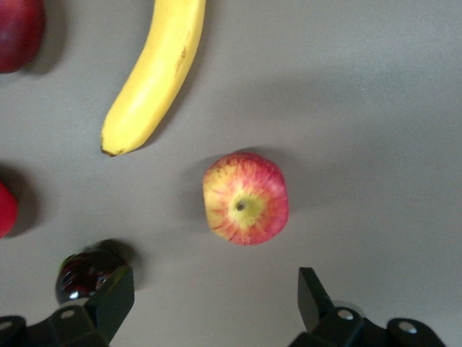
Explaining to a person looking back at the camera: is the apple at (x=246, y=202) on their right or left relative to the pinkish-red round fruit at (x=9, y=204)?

Left

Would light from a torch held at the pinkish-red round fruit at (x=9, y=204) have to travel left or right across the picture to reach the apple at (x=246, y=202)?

Right

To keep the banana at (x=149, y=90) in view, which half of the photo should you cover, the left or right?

Right

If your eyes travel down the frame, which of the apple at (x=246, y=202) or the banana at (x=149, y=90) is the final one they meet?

The apple

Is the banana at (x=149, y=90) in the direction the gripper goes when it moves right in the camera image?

No

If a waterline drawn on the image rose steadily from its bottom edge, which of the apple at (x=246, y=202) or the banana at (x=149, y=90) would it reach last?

The banana

